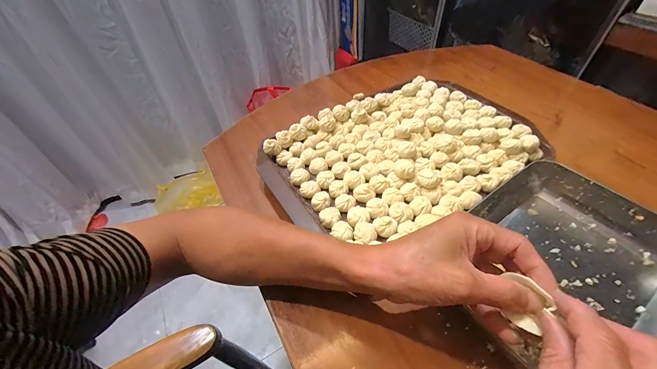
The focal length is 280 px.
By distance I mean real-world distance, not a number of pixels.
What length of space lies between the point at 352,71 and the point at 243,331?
3.301 ft

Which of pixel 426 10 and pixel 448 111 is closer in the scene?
pixel 448 111

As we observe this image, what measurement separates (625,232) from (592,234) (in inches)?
1.24

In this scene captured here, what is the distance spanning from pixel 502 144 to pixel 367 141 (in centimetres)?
20.6

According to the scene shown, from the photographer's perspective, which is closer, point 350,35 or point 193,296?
point 193,296

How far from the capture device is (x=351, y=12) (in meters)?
1.355

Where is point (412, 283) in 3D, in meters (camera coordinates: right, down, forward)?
(0.063, 0.074, 0.210)

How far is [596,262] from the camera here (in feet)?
1.073

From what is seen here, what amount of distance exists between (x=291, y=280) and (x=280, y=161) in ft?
0.709

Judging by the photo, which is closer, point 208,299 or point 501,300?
point 501,300

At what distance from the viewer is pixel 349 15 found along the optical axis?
53.53 inches

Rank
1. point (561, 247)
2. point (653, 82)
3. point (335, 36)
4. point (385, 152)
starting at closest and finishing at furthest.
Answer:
point (561, 247), point (385, 152), point (653, 82), point (335, 36)

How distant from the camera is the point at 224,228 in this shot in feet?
0.994

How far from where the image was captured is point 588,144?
1.559 feet

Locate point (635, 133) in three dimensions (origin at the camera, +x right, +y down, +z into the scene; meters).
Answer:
(0.508, -0.084, 0.467)

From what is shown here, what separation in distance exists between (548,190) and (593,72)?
474 mm

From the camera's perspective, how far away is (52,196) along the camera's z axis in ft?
4.145

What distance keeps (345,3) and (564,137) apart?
3.849 ft

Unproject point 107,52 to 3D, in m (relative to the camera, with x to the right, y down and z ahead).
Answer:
(-0.881, -0.528, 1.126)

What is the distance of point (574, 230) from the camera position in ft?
1.168

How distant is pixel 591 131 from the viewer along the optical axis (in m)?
0.485

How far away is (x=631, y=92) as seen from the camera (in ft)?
2.020

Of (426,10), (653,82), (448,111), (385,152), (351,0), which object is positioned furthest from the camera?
(351,0)
